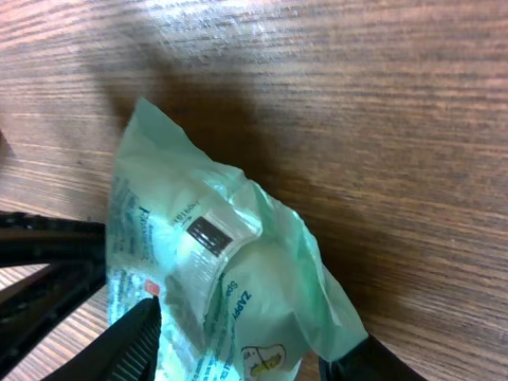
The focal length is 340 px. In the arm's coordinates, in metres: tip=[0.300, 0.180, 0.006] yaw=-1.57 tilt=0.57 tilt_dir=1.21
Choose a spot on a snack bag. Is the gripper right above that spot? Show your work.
Snack bag: pixel (214, 249)
Going straight down, the gripper lands at: (237, 315)
Offset right in the image ≈ 0.002 m
Offset up in the image ≈ 0.025 m
Image right, in the arm's axes = (cos(yaw), sin(yaw)) = (cos(-1.57), sin(-1.57)) = (0.001, -1.000)
Image up, in the arm's axes = (-sin(yaw), cos(yaw)) = (1.000, 0.001)
Move = offset right × image right + offset up × image up = 0.002 × (0.001, -1.000) + 0.025 × (1.000, 0.001) = (0.025, -0.002) m
Target = tip + move = (0.300, 0.180) + (0.025, -0.002) = (0.325, 0.178) m
Length of the move = √(0.025² + (-0.002)²) = 0.025 m
Lined up (within 0.02 m)? 0.025 ≥ 0.02, so no
